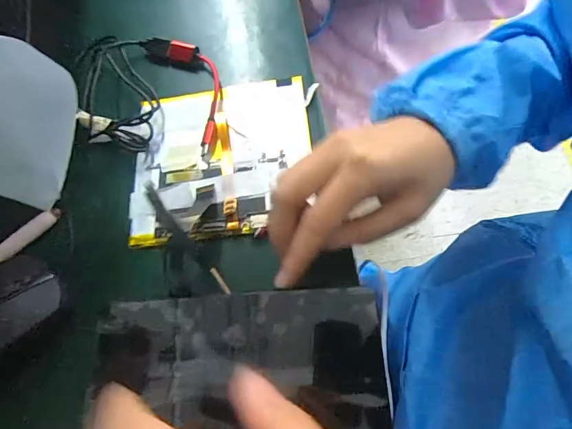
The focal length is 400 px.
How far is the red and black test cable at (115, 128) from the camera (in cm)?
31.8
